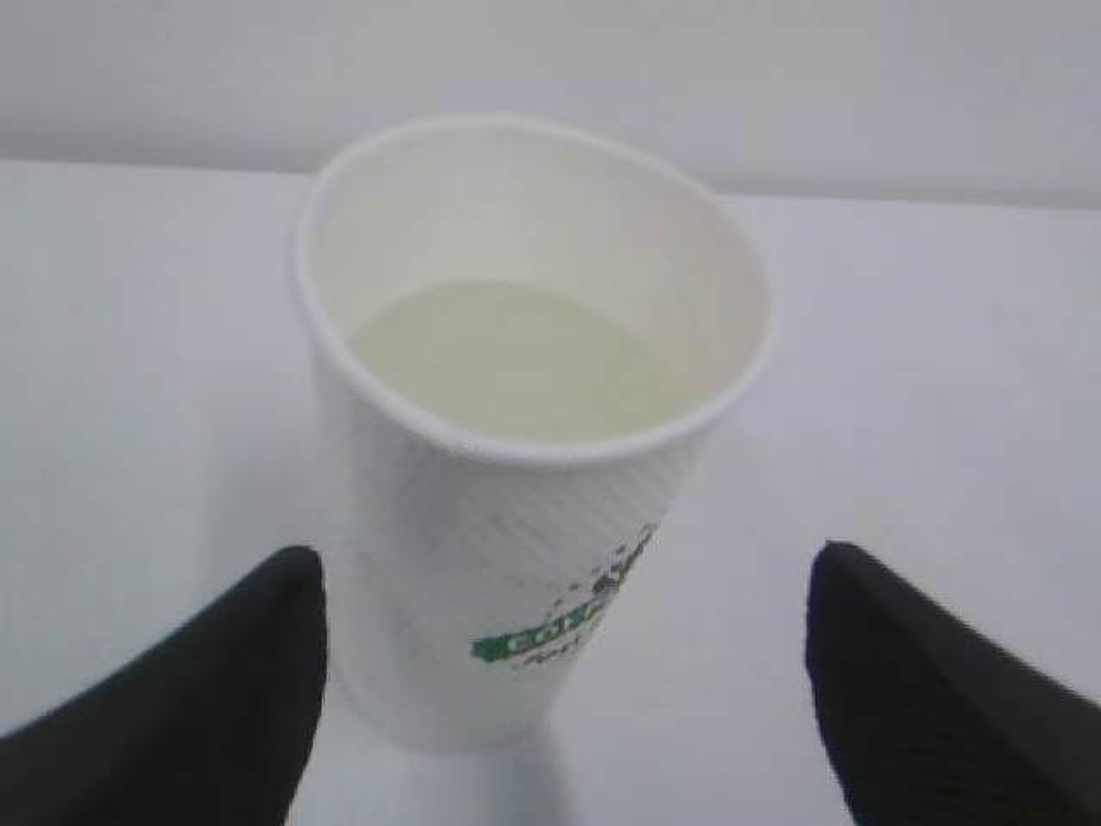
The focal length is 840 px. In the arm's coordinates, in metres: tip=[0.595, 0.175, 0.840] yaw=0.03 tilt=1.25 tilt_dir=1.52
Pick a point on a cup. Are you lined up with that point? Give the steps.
Cup: pixel (518, 467)
Going straight down, the gripper lands at: (566, 607)
Error right in the picture ≈ -0.012 m
Error up in the picture ≈ 0.000 m
Picture right, in the arm's axes = (cos(yaw), sin(yaw)) = (cos(0.03), sin(0.03)) = (1.000, 0.030)
Picture up, in the arm's axes = (-sin(yaw), cos(yaw)) = (-0.030, 1.000)
Move = error right × picture right + error up × picture up = -0.012 × (1.000, 0.030) + 0.000 × (-0.030, 1.000) = (-0.012, 0.000) m
New position = tip + move = (0.595, 0.175) + (-0.012, 0.000) = (0.583, 0.175) m
Length of the move = √((-0.012)² + 0.000²) = 0.012 m
Lined up (within 0.02 m)? 0.012 < 0.02, so yes
